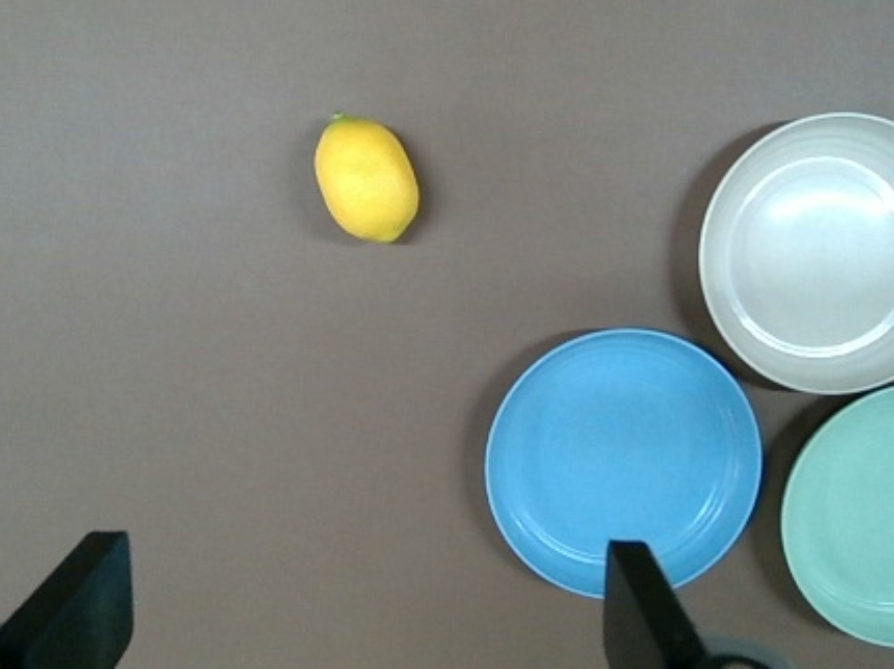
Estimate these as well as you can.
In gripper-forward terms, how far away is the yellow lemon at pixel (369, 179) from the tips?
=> approximately 14.3 inches
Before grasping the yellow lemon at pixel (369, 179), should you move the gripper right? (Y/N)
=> N
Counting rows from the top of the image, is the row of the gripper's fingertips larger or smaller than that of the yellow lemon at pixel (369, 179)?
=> larger
